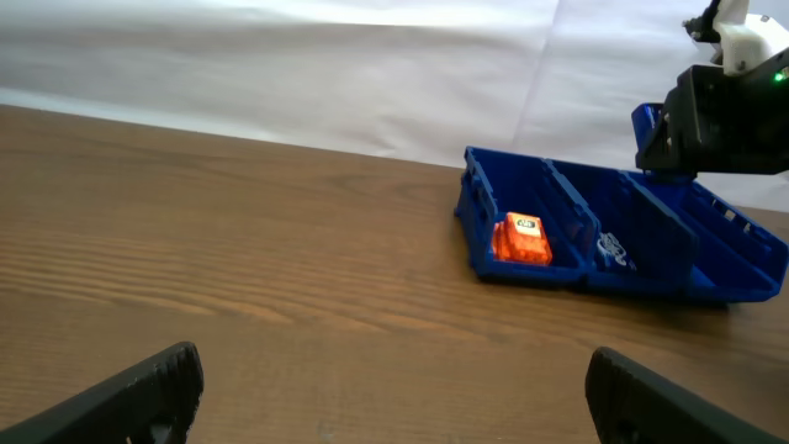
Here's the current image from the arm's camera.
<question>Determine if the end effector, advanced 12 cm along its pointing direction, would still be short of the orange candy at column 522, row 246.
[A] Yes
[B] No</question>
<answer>A</answer>
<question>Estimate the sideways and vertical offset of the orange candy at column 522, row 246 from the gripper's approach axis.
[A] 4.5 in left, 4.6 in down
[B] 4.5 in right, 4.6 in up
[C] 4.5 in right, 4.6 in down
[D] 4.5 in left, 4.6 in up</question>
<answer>C</answer>
